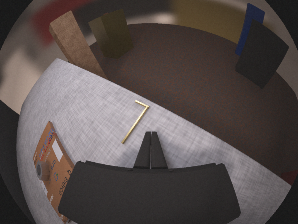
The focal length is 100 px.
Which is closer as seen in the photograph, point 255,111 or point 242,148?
point 242,148

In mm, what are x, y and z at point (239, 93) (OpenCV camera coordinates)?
(1448, -295, 1121)

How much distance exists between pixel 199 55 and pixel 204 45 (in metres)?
0.68

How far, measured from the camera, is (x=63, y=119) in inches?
6.84

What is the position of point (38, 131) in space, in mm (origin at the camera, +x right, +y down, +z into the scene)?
(-356, 62, 176)

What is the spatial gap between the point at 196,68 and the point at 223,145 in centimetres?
170.8

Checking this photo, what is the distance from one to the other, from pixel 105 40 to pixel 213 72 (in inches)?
85.87

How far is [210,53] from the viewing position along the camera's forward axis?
1670mm

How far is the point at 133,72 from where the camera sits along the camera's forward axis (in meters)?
1.60

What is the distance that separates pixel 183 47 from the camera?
1.86 m

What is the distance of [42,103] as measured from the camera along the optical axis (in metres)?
0.24

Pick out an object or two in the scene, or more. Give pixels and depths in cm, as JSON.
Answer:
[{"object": "book", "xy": [56, 165], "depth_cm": 11.1}, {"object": "hex key", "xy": [137, 121], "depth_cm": 14.1}]

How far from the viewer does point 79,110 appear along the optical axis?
0.580 feet

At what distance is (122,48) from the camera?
1.88 meters

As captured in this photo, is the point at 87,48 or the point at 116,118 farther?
the point at 87,48

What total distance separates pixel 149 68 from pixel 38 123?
1641mm

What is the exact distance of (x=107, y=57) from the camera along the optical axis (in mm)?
2091

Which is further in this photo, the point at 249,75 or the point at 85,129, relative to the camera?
the point at 249,75
